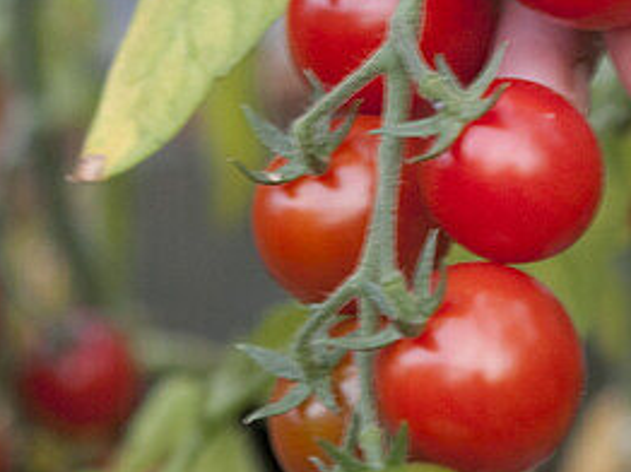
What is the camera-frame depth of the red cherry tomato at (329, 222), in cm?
42.6
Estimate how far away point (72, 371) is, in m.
0.98
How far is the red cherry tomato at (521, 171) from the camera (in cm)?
40.3
